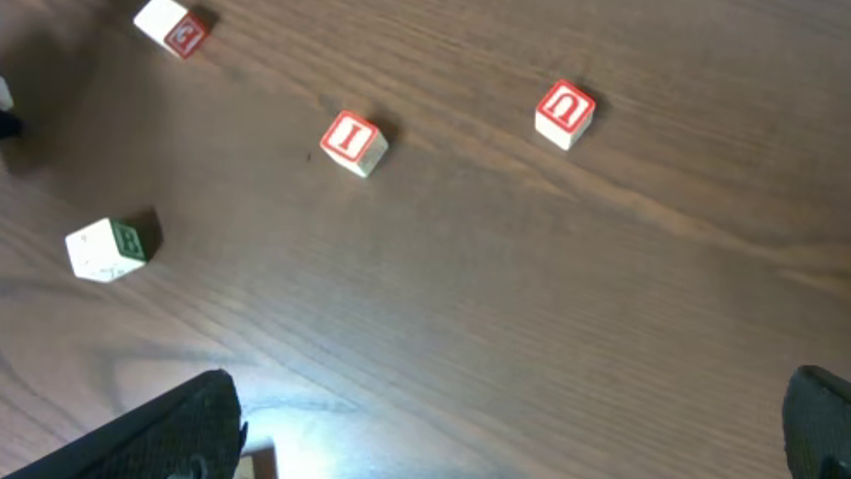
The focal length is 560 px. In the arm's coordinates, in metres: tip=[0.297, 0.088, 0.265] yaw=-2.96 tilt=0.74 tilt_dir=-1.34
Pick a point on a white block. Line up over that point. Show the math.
White block: pixel (104, 245)
Spot straight below the gripper: (524, 392)
Offset right in the image ≈ -0.276 m
Offset up in the image ≈ 0.088 m
Image right, in the arm's axes = (cos(yaw), sin(yaw)) = (cos(-2.96), sin(-2.96)) = (-0.984, -0.181)
Image up, in the arm's axes = (-sin(yaw), cos(yaw)) = (0.181, -0.984)
Move = offset right × image right + offset up × image up = -0.276 × (-0.984, -0.181) + 0.088 × (0.181, -0.984) = (0.288, -0.037) m
New position = tip + move = (0.297, 0.088) + (0.288, -0.037) = (0.585, 0.051) m
Distance to move = √(0.288² + (-0.037)²) = 0.290 m
Lined up before the move (within 0.02 m)? 0.290 ≥ 0.02, so no
